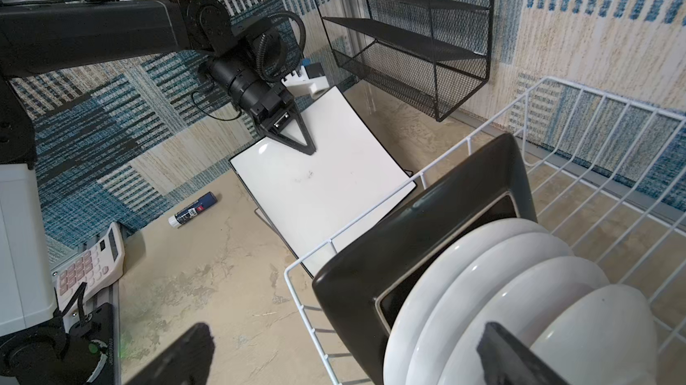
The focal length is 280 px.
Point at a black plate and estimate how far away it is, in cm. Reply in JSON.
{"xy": [366, 280], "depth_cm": 19.5}
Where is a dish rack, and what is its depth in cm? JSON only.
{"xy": [656, 135], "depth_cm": 35.1}
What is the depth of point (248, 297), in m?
0.439
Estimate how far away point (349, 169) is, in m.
0.454
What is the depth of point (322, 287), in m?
0.194
